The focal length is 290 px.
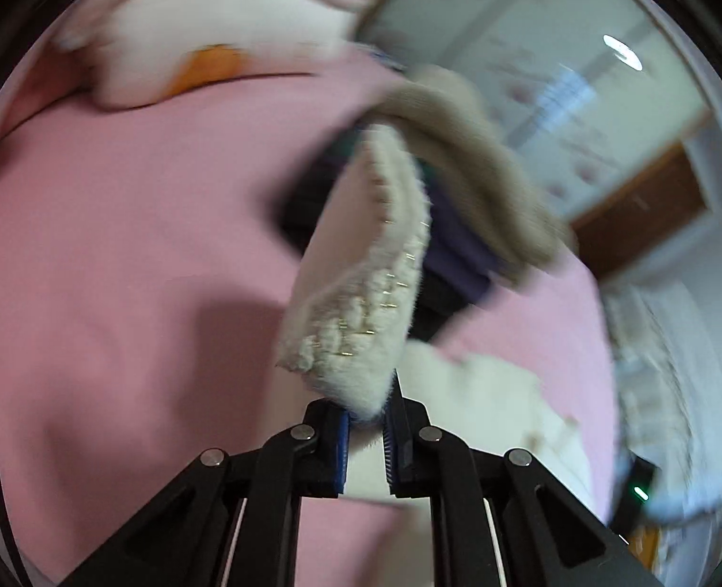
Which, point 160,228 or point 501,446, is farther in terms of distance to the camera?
point 501,446

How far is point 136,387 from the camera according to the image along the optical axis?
16.8 cm

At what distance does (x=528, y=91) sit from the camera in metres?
1.321

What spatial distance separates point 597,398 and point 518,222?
88.9cm

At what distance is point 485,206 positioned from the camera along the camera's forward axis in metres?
0.231

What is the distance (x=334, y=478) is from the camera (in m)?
0.062

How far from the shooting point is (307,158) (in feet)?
1.349

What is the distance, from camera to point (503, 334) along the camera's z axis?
0.489 meters

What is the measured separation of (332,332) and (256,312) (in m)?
0.207

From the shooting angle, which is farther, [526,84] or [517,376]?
[526,84]

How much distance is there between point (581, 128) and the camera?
128.0 cm

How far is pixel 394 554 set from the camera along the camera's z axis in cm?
20.3

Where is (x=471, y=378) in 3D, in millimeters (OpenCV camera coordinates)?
(147, 112, 359)

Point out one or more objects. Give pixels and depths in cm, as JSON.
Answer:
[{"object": "pink bedspread", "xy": [125, 247], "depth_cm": 20.6}]

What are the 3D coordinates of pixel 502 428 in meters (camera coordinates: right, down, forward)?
(0.206, 0.194, 0.357)

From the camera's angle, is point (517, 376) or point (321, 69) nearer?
point (517, 376)

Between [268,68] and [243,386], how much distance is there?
62.9 centimetres
